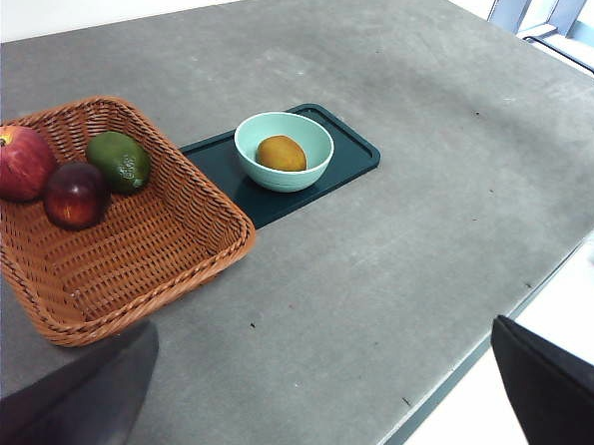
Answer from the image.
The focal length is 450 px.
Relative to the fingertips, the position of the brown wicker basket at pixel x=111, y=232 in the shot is higher.
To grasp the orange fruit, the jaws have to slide left.
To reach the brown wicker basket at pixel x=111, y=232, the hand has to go left.
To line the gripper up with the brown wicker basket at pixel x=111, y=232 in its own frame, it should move 22.4 centimeters to the left and 10.4 centimeters down.
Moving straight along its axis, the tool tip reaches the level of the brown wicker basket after 33.2 centimeters.
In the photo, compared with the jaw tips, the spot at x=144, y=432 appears lower.
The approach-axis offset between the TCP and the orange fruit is 43.5 centimeters.
